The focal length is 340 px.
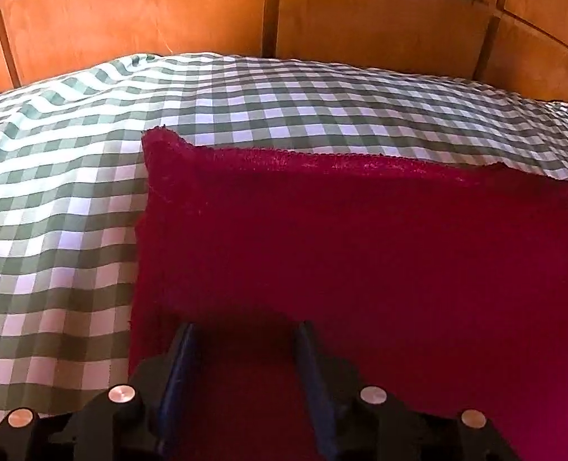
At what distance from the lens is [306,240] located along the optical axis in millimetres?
174

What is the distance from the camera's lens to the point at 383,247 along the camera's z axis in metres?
0.178

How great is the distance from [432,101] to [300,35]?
217 mm

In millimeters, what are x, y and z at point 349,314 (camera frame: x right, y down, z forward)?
(30, 37, 150)

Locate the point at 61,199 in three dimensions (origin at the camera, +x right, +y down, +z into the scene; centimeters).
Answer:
(-15.2, -2.3, 20.1)

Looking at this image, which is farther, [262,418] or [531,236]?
[531,236]

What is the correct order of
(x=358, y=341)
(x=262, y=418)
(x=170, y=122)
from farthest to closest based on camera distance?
(x=170, y=122) → (x=358, y=341) → (x=262, y=418)

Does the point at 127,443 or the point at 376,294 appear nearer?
the point at 127,443

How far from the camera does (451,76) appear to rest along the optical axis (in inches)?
20.59

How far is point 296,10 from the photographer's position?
41.6 cm

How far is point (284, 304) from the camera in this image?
14.9cm

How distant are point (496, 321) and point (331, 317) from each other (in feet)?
0.314

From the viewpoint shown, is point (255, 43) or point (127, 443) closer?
point (127, 443)

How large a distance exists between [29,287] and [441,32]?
24.76 inches

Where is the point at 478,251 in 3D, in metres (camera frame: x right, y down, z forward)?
(0.118, 0.011, 0.184)

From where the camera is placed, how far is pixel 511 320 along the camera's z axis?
0.157 meters

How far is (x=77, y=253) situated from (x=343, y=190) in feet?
0.532

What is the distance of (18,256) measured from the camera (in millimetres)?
168

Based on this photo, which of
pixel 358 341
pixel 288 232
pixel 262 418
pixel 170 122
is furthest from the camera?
pixel 170 122

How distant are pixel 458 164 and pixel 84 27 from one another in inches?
19.42

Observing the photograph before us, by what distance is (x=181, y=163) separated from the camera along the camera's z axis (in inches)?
7.48

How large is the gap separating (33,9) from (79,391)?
1.660ft

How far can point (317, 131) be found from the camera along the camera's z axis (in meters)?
0.274
